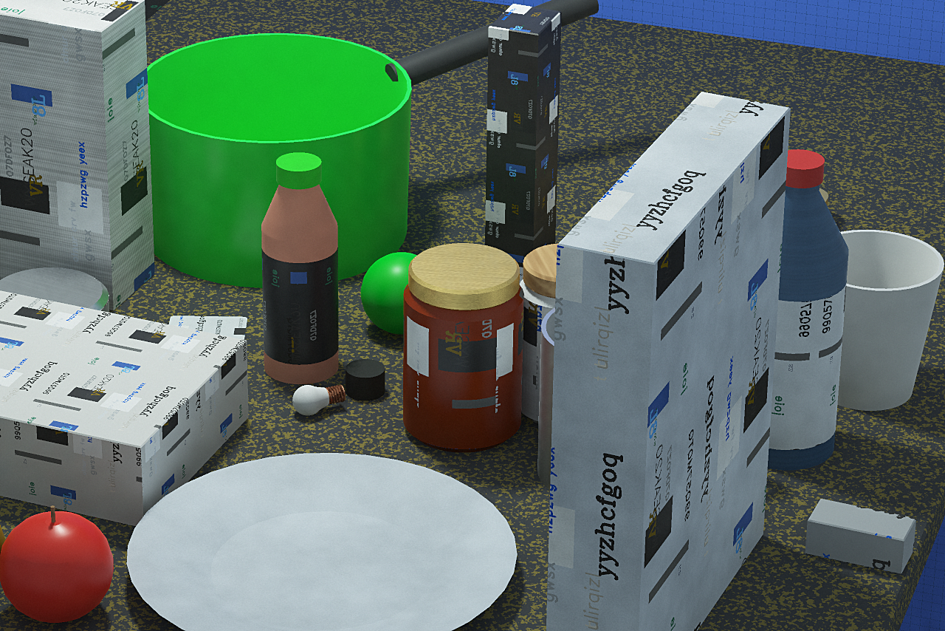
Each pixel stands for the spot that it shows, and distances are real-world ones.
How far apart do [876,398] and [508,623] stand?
0.36m

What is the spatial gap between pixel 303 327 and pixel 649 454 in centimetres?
46.0

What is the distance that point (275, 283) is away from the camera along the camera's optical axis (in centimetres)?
211.8

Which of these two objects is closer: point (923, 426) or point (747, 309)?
point (747, 309)

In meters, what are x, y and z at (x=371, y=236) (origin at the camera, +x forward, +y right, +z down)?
(2.289, -0.072, -0.057)

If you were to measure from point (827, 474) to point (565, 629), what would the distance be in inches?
12.66

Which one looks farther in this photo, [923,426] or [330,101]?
[330,101]

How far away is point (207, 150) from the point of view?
2.23 meters

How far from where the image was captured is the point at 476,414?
2049 millimetres

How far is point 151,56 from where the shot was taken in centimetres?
264.6

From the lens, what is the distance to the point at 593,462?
1735mm

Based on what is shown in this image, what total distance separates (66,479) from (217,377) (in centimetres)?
12.4

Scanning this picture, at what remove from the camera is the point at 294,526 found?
1976mm

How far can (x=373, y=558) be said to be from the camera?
1944mm

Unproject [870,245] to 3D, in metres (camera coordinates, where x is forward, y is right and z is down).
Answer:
(2.149, 0.268, -0.047)

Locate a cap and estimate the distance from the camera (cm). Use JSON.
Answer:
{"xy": [365, 380], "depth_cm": 212.0}

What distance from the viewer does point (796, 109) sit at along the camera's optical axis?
2.57 m

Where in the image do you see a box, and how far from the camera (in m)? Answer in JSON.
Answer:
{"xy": [523, 130], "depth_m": 2.224}
